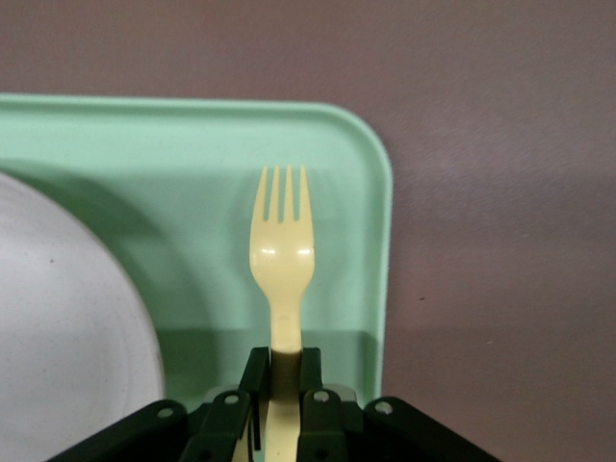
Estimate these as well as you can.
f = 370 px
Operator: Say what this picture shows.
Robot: A black gripper holds a pale yellow plastic fork over a light green tray with a whitish plate on it, resting on a brownish surface.
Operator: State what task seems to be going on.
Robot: A gripper seems to be picking up or placing a pale yellow fork on a green tray beside a plate.
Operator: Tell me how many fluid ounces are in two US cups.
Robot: 16 fluid ounces
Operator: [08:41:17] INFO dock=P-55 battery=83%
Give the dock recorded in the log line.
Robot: The dock recorded is P-55.
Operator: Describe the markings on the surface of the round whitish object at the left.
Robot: A few tiny dark specks
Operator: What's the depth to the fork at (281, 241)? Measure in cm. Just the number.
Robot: 15.3
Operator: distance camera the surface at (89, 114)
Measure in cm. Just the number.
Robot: 16.4
